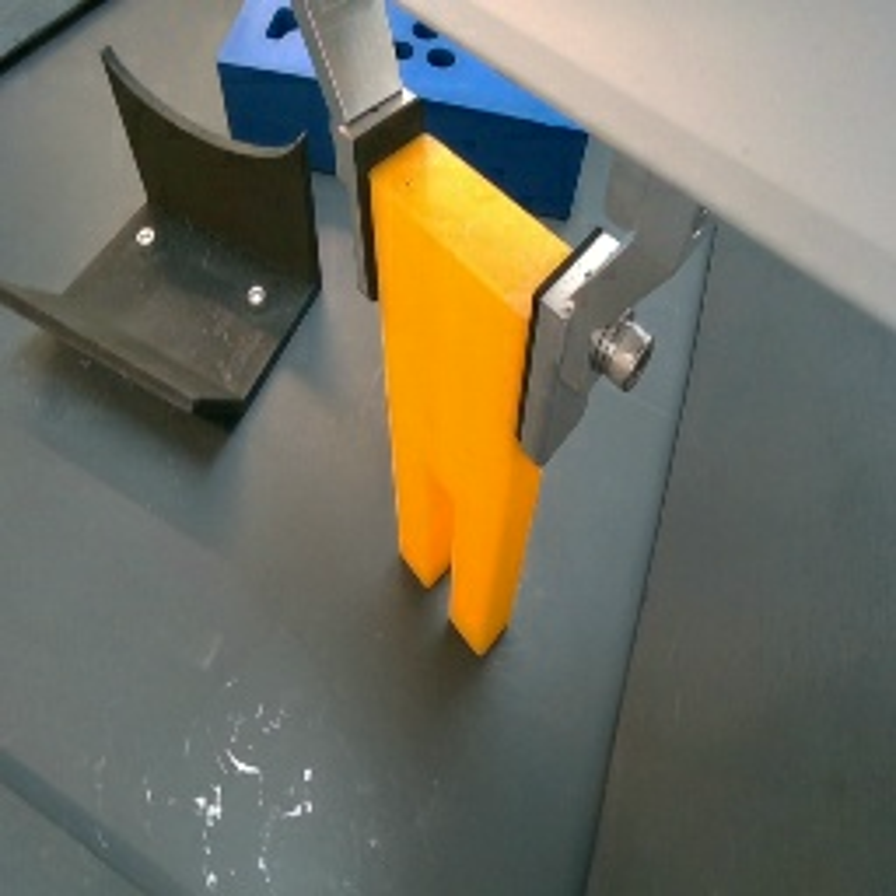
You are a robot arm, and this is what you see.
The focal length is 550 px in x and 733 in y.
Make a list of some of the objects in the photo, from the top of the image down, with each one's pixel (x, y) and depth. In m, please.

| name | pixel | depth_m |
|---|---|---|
| blue block with holes | [267, 75] | 0.328 |
| black plastic bracket | [208, 281] | 0.307 |

